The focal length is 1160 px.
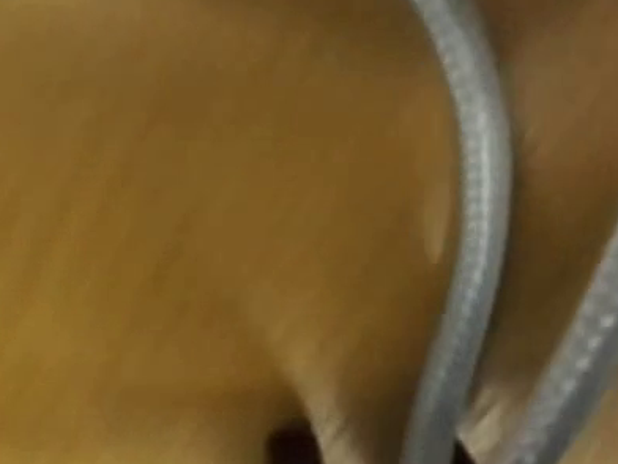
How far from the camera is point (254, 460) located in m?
0.171

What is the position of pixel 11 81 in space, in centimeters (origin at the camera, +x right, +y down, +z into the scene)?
(-3.8, -1.9, 14.8)

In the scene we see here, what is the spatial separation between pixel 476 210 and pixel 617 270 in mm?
23

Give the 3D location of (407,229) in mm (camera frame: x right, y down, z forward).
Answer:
(13, 0, 162)

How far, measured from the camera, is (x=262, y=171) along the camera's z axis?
0.513ft

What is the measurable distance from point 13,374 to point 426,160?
65mm

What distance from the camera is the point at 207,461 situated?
6.72 inches

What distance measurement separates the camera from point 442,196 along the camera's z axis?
16.1 centimetres

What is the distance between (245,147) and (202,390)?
0.037 meters

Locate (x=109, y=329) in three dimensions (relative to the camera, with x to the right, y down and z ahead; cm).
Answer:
(-2.8, 1.4, 16.2)

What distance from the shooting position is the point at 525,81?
6.17 inches

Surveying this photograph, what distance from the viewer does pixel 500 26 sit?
15.4 centimetres

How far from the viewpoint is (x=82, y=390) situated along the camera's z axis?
0.164 m

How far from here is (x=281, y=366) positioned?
16.7 centimetres

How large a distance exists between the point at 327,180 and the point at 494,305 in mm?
30

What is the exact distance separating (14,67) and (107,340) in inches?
1.59

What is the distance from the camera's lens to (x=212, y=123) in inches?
6.04
